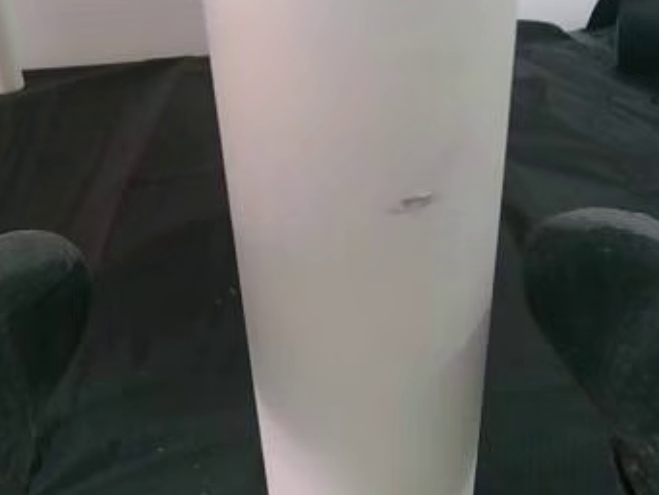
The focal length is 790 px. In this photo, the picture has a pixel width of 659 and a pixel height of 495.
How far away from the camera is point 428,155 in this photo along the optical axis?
0.077 meters

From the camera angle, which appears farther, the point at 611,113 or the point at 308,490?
the point at 611,113

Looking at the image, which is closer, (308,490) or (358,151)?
(358,151)

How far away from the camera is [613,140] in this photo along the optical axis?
0.474 meters

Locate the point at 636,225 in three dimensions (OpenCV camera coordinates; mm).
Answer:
(34, -3, 92)

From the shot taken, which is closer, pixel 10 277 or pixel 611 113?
pixel 10 277

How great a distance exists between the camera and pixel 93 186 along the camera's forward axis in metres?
0.431

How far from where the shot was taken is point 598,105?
1.705 feet

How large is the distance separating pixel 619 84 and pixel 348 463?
1.640 feet

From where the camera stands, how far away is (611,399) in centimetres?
8.6

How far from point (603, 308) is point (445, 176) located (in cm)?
2.3

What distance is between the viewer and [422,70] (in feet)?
0.239

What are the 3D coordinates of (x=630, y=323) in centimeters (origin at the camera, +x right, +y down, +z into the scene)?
(3.0, 0.7, 8.2)

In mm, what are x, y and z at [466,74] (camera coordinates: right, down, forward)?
(13, -17, 76)

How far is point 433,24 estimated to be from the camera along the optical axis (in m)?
0.071

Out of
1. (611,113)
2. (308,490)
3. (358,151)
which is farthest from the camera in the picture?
(611,113)

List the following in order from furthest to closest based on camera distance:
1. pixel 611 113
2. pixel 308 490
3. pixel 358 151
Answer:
pixel 611 113 → pixel 308 490 → pixel 358 151

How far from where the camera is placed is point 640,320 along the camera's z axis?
8.1 centimetres

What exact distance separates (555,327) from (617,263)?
0.014 metres

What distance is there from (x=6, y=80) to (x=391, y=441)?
1.961ft

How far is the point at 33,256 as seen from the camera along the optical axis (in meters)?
0.087
